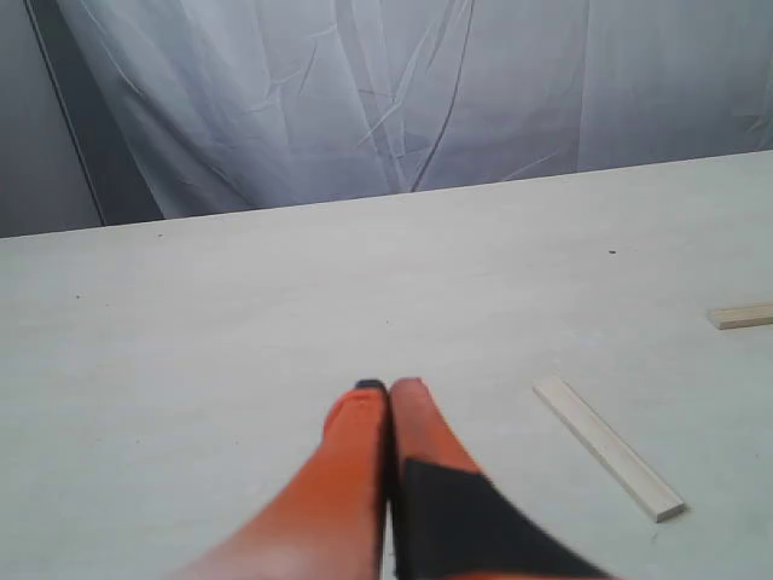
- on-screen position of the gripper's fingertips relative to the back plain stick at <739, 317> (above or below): below
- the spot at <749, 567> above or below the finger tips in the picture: below
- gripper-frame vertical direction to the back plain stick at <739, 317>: down
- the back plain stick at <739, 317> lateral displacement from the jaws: right 25 cm
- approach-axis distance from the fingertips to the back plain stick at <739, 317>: 29 cm
